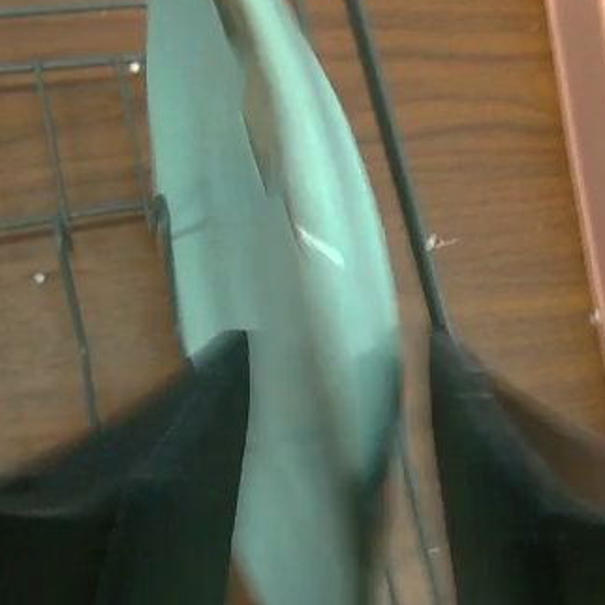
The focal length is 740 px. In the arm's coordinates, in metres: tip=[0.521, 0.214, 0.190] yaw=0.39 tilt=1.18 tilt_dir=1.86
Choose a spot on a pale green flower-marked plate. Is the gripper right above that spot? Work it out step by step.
Pale green flower-marked plate: pixel (280, 247)
Spot straight below the gripper: (336, 346)
Offset right in the picture ≈ -0.014 m
Offset up in the picture ≈ 0.016 m
Picture right, in the arm's axes = (cos(yaw), sin(yaw)) = (cos(0.39), sin(0.39)) = (0.925, 0.380)
Picture up, in the arm's axes = (-sin(yaw), cos(yaw)) = (-0.380, 0.925)
Move = offset right × picture right + offset up × picture up = -0.014 × (0.925, 0.380) + 0.016 × (-0.380, 0.925) = (-0.019, 0.009) m
New position = tip + move = (0.521, 0.214) + (-0.019, 0.009) = (0.502, 0.223) m
Distance to move = √((-0.019)² + 0.009²) = 0.021 m
Lined up (within 0.02 m)? 0.021 ≥ 0.02, so no
